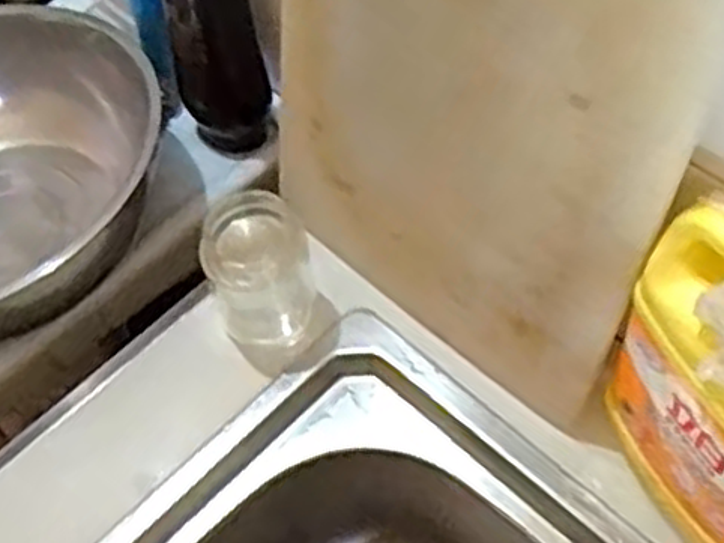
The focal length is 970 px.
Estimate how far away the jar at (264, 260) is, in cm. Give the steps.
Edges: (244, 190), (273, 349)
Actual span ≈ 11.3 cm
Apparent span = sqrt((273 - 244)^2 + (349 - 190)^2) = 162 px
Depth = focal length * actual span / apparent span = 970 * 11.3 / 162 = 67.7 cm
